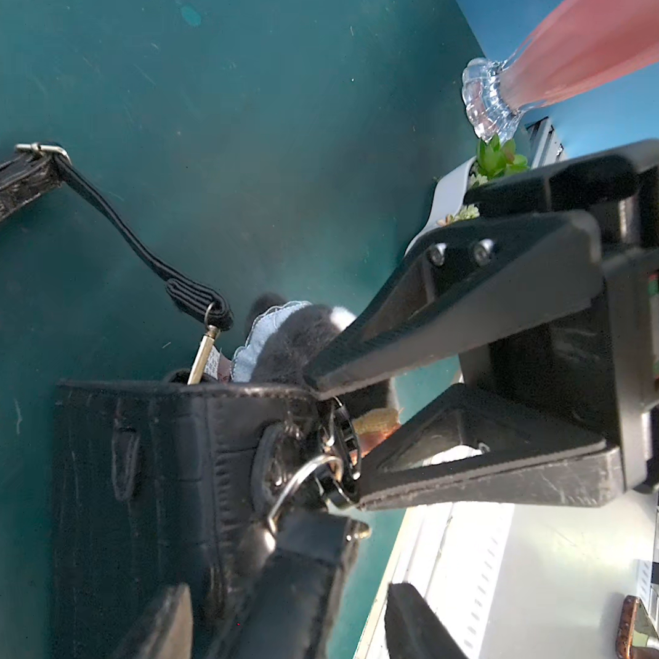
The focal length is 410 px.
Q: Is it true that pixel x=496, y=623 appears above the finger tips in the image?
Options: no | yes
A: no
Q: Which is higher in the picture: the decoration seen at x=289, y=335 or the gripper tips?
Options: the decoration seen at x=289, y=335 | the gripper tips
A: the decoration seen at x=289, y=335
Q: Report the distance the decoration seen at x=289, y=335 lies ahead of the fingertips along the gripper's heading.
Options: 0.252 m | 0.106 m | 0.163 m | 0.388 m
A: 0.106 m
